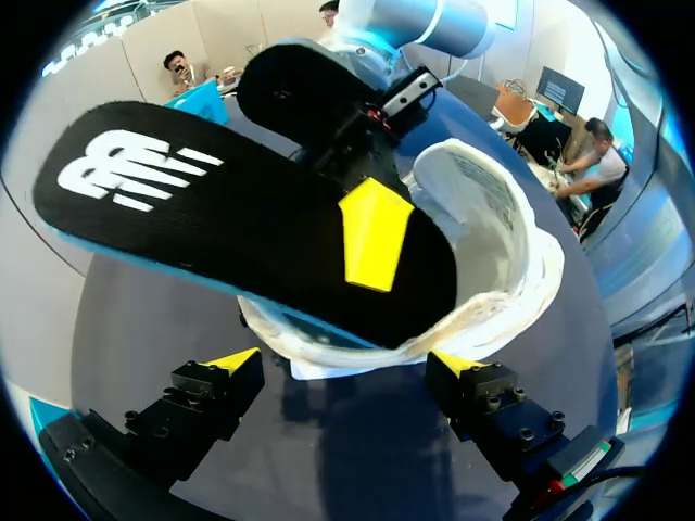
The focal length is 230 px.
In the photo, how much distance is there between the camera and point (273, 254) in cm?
6.8

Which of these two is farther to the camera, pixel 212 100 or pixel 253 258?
pixel 212 100

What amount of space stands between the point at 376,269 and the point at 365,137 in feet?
0.230

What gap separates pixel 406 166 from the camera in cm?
30.3

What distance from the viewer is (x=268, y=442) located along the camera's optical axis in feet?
0.488

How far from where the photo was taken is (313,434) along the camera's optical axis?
0.502 feet

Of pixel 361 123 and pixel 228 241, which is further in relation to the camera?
pixel 361 123

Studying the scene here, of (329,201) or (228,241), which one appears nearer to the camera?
(228,241)

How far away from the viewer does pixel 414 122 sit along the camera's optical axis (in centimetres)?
11.4

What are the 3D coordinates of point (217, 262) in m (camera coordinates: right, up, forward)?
(-0.036, 0.001, 0.058)

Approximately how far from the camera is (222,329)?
20.4 cm

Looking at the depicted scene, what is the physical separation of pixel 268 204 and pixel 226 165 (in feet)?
0.067

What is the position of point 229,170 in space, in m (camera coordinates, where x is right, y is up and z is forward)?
(-0.038, 0.031, 0.063)

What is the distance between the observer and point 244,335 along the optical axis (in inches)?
7.87

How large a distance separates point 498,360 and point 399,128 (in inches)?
8.27

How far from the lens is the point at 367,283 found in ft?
0.277

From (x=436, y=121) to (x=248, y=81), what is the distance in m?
0.427
